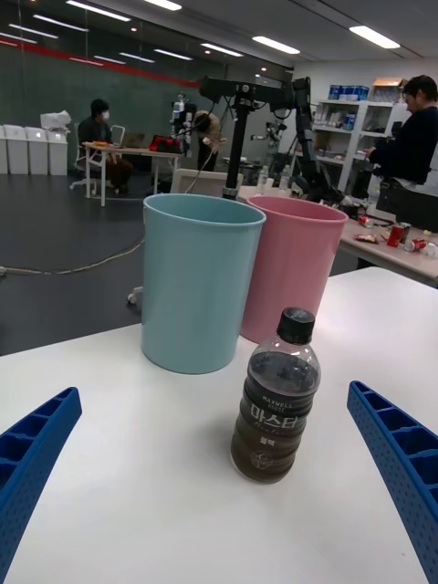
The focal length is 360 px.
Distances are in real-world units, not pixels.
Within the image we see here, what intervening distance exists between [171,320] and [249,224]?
0.163m

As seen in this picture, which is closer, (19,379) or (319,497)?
(319,497)

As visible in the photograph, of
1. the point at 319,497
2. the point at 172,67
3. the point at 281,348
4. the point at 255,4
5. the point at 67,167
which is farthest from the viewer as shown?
the point at 172,67

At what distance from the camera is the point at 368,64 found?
6.407 meters

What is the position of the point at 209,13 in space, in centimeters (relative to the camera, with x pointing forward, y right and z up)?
(563.3, -12.9, 445.7)

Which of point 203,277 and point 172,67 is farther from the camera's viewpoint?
point 172,67

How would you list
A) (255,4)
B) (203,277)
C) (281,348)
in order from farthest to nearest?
1. (255,4)
2. (203,277)
3. (281,348)

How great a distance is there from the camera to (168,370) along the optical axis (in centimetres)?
51.3

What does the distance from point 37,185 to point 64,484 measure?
600.3cm

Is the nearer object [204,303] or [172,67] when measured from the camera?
[204,303]

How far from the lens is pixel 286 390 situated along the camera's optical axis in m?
0.314

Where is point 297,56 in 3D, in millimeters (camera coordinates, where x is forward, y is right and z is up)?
(6934, 1551, 4644)

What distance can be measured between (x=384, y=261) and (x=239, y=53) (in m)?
6.805

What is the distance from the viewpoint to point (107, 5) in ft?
17.918

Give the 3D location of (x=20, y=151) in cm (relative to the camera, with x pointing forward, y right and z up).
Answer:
(536.7, -297.8, 214.5)

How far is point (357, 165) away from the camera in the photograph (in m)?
6.892

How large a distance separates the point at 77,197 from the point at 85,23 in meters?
2.988

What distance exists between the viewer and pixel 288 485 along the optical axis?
36.3 centimetres

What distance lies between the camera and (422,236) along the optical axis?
205.7 centimetres

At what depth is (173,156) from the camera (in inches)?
188.57

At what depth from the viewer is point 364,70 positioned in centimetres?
645.8

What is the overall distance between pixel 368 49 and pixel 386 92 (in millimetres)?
784

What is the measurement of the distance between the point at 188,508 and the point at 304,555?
0.350 feet
